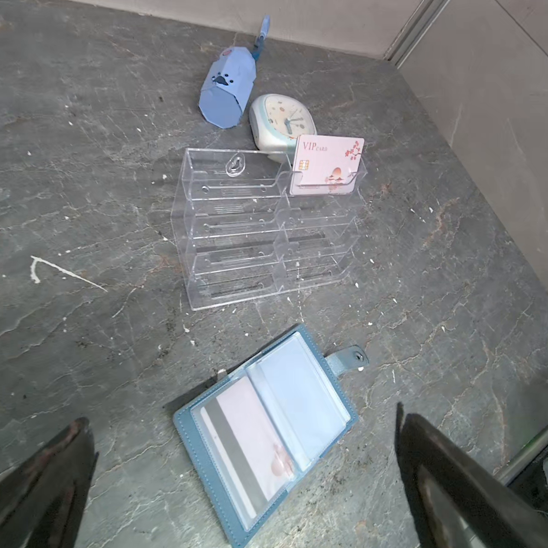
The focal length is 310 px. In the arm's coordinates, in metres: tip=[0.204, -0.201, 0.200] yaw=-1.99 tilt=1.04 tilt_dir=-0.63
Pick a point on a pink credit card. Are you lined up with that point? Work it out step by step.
Pink credit card: pixel (328, 156)
Going straight down, the gripper lands at: (166, 454)
Offset right in the picture ≈ 0.121 m
Offset up in the picture ≈ 0.250 m
Picture right, in the arm's axes = (cos(yaw), sin(yaw)) = (cos(-1.99), sin(-1.99)) = (-0.407, -0.913)
Picture up, in the arm's axes = (-sin(yaw), cos(yaw)) = (0.913, -0.407)
Move = offset right * picture right + offset up * picture up = 0.121 * (-0.407, -0.913) + 0.250 * (0.913, -0.407) = (0.179, -0.212) m
Goal = tip + move = (0.204, -0.201) + (0.179, -0.212) = (0.383, -0.413) m
Length of the move = sqrt(0.179^2 + (-0.212)^2) = 0.277 m
Lined up (within 0.02 m)? 0.277 >= 0.02, so no
